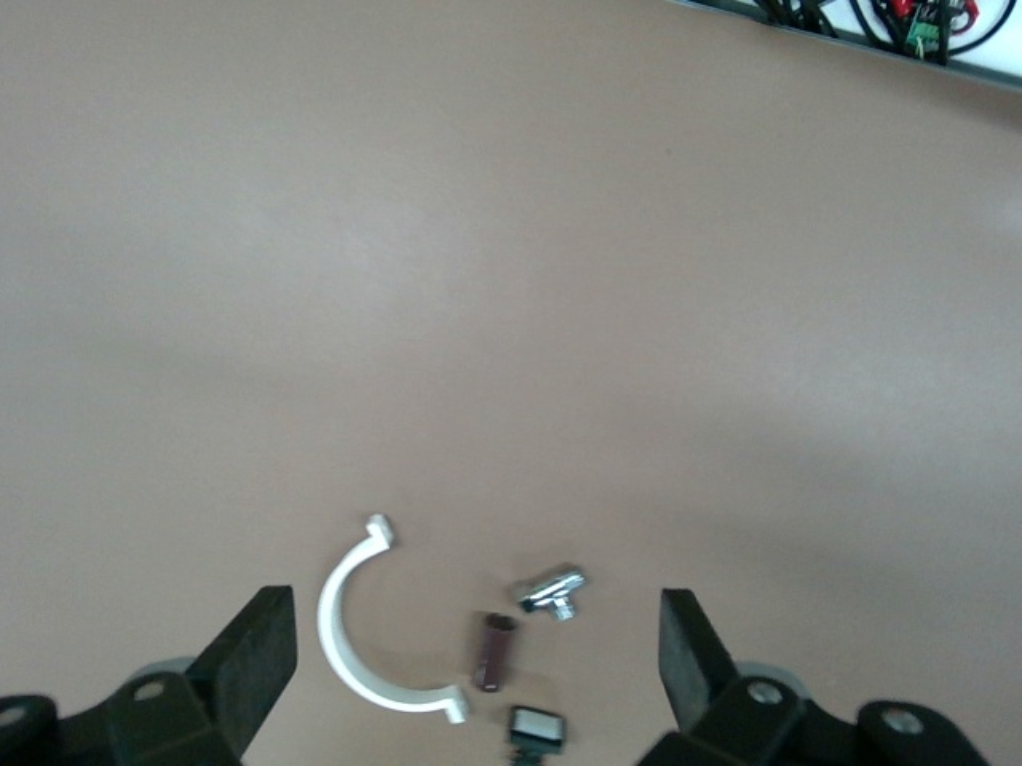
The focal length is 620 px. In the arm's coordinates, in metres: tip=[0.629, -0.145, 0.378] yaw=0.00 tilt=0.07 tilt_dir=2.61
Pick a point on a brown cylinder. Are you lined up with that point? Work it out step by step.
Brown cylinder: pixel (499, 626)
Going straight down, the gripper lands at: (530, 436)
Offset right in the picture ≈ -0.031 m
Offset up in the picture ≈ -0.166 m
Picture right, in the arm's axes = (cos(yaw), sin(yaw)) = (cos(0.00), sin(0.00)) = (1.000, 0.000)
Picture up, in the arm's axes = (-sin(yaw), cos(yaw)) = (0.000, 1.000)
Move = offset right × picture right + offset up × picture up = -0.031 × (1.000, 0.000) + (-0.166) × (0.000, 1.000) = (-0.031, -0.166) m
Target = tip + move = (0.629, -0.145) + (-0.031, -0.166) = (0.598, -0.311) m
Distance to move = √((-0.031)² + (-0.166)²) = 0.169 m
Lined up (within 0.02 m)? 0.169 ≥ 0.02, so no
